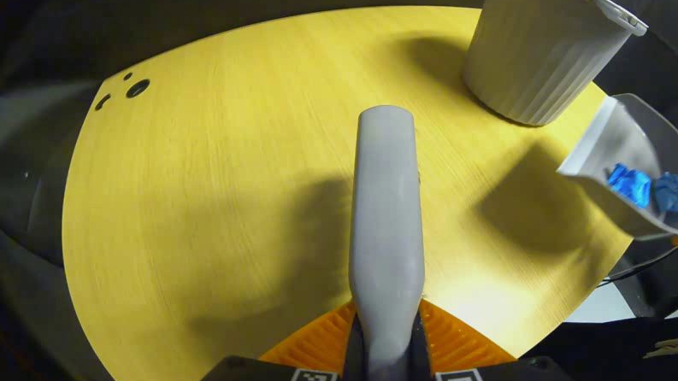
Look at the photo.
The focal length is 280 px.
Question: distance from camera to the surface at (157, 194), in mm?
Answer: About 270 mm

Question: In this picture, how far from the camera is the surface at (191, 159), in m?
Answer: About 0.294 m

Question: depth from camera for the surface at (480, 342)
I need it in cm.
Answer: About 8.5 cm

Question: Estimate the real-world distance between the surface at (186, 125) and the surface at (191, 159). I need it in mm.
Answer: About 71 mm

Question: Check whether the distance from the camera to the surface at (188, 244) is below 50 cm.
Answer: Yes

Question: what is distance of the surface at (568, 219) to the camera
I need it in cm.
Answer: About 24.5 cm

